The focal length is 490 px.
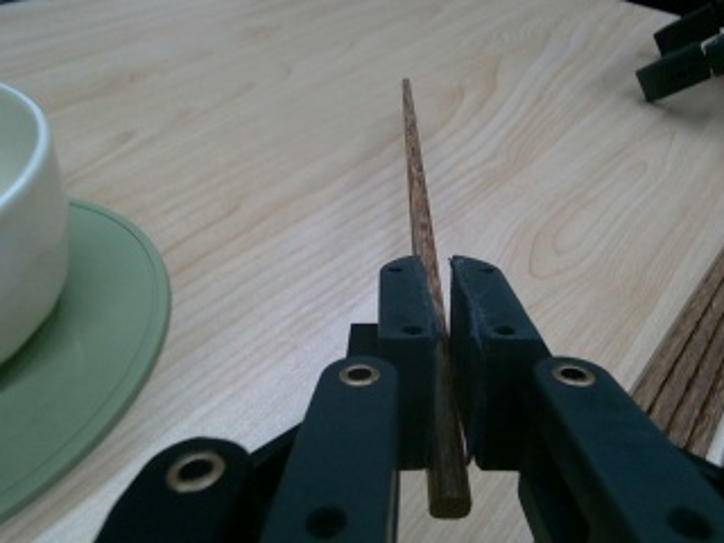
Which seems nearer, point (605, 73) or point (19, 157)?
point (19, 157)

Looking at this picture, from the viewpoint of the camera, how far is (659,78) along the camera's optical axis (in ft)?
1.014

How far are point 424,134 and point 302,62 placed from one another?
12.1 cm

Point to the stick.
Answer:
(424,261)

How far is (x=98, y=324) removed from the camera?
18.2cm

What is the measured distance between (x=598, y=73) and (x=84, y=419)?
1.260 feet

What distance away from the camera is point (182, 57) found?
34.8cm

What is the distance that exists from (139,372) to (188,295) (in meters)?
0.039

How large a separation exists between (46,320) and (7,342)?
34 mm

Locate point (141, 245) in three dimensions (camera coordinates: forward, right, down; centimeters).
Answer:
(21.1, -9.3, -1.1)

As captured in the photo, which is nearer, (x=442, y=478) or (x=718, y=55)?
(x=442, y=478)

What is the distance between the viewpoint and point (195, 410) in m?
0.165

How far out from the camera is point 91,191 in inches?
9.56

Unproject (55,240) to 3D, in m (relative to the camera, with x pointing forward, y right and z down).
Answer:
(0.152, -0.092, -0.009)

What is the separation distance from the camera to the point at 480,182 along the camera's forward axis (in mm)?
257

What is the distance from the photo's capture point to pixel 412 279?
9.8cm

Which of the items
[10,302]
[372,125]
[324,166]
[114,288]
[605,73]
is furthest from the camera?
[605,73]

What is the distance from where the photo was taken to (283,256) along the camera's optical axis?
8.45 inches
